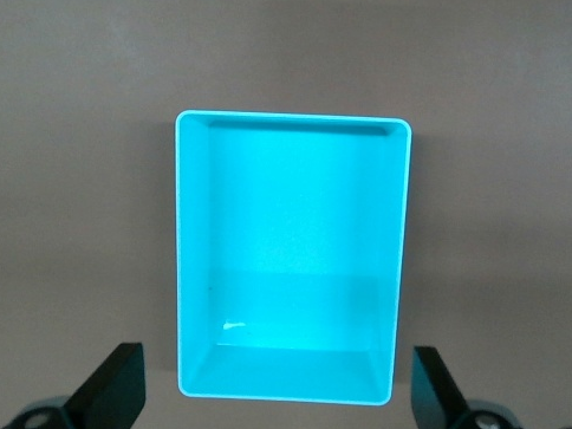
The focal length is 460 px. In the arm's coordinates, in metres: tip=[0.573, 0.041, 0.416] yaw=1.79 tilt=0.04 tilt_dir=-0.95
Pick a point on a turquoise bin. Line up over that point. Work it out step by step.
Turquoise bin: pixel (292, 200)
Going straight down, the gripper lands at: (311, 196)
Error right in the picture ≈ -0.024 m
Error up in the picture ≈ -0.005 m
Picture right, in the arm's axes = (cos(yaw), sin(yaw)) = (cos(1.79), sin(1.79)) = (-0.217, 0.976)
Picture up, in the arm's axes = (-sin(yaw), cos(yaw)) = (-0.976, -0.217)
Move = error right × picture right + error up × picture up = -0.024 × (-0.217, 0.976) + (-0.005) × (-0.976, -0.217) = (0.010, -0.022) m
Goal = tip + move = (0.573, 0.041) + (0.010, -0.022) = (0.583, 0.019) m
Distance to move = √(0.010² + (-0.022)²) = 0.024 m
Already lined up (within 0.02 m)? 0.024 ≥ 0.02, so no
